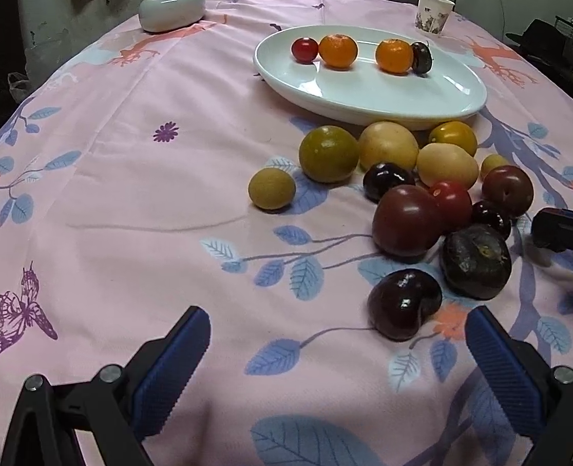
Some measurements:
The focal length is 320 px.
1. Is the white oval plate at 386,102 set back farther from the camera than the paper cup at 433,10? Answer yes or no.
no
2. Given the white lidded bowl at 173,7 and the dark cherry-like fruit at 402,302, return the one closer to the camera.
the dark cherry-like fruit
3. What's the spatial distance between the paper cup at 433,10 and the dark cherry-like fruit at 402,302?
approximately 57.0 cm
